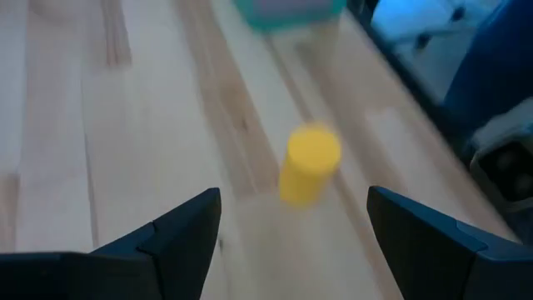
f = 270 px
Q1. What's the depth to the yellow cylinder block located at (308, 165)? [m]
A1. Approximately 0.14 metres.

Q2. Side of the yellow cylinder block located at (308, 165) with respect to the end effector: left or right?
A2. For the yellow cylinder block located at (308, 165), it's right.

